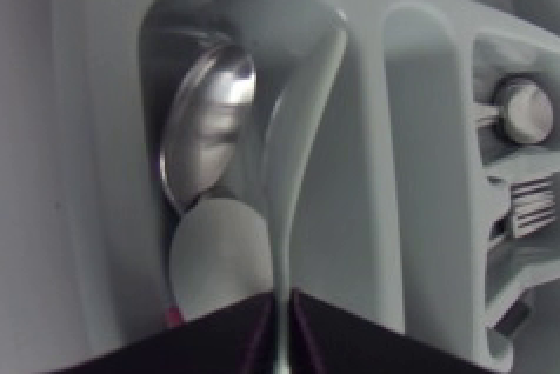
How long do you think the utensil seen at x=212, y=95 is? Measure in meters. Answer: 0.037 m
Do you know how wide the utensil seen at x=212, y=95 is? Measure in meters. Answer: 0.015 m
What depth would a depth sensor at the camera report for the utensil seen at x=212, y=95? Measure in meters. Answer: 0.110 m
